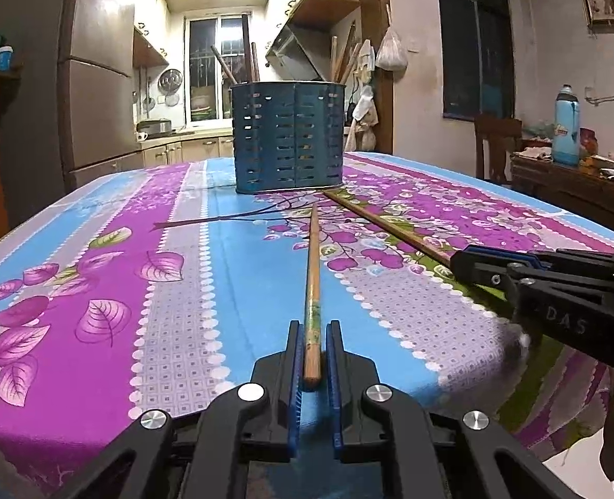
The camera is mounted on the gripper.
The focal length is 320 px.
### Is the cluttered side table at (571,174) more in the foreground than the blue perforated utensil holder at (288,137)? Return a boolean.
false

